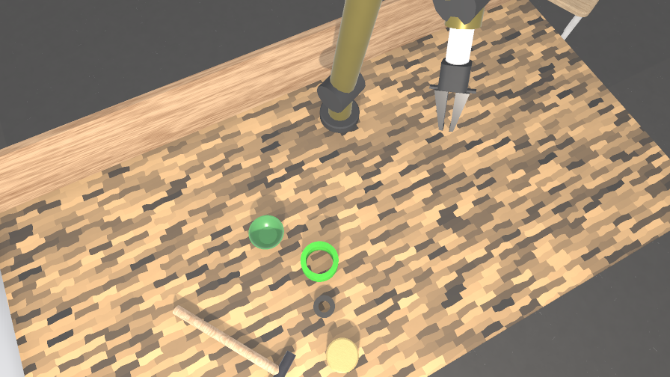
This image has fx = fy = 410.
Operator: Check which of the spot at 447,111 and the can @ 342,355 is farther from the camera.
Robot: spot at 447,111
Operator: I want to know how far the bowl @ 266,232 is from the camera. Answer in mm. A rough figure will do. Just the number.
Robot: 1189
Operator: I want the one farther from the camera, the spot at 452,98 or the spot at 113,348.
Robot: spot at 452,98
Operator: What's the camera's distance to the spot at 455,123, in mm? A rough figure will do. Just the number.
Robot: 970
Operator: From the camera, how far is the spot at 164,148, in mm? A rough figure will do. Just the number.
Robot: 1284
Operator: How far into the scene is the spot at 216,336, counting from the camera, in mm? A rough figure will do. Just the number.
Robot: 1063
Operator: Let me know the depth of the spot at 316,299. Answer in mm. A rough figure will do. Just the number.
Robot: 1109
